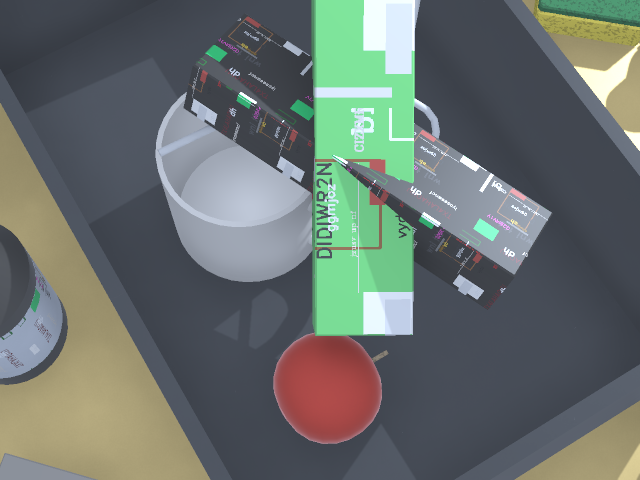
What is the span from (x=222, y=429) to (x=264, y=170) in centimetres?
15.8

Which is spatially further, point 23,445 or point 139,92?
point 139,92

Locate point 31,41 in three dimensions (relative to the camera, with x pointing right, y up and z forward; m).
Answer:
(-0.178, 0.122, 0.679)

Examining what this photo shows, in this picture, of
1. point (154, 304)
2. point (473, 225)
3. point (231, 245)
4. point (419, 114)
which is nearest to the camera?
point (473, 225)

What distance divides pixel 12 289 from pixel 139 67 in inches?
8.14

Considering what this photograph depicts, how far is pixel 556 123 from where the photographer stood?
59.5 centimetres

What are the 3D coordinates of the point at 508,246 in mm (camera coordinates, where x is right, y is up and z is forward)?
(90, -3, 529)

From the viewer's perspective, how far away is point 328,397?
56.1 centimetres

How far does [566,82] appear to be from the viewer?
0.561 m

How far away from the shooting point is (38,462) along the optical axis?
608mm

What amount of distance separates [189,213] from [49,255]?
0.127 m

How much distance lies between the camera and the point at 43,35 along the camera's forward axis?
2.231 ft

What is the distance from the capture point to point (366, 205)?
1.751 feet

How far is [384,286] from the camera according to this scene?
1.764 feet

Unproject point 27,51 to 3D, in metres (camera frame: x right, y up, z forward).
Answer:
(-0.182, 0.117, 0.685)

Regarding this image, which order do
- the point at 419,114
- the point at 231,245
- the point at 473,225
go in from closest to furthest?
the point at 473,225
the point at 231,245
the point at 419,114

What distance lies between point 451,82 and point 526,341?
6.79 inches

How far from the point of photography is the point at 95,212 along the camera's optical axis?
66.0 centimetres

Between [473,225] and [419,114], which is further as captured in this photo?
[419,114]

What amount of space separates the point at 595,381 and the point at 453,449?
91mm

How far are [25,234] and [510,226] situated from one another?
29.5 centimetres

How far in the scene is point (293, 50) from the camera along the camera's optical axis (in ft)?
1.831

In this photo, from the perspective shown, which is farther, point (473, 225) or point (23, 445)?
point (23, 445)
